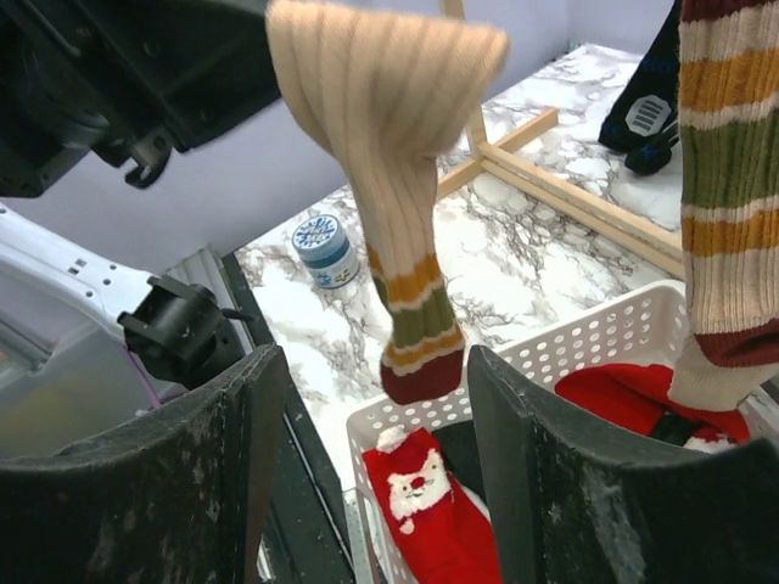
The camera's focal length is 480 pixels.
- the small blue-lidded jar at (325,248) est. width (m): 0.060
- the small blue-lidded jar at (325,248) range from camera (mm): 567
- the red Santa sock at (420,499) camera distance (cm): 36.9
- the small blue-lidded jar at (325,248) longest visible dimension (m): 0.093
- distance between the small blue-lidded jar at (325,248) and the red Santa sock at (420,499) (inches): 12.2
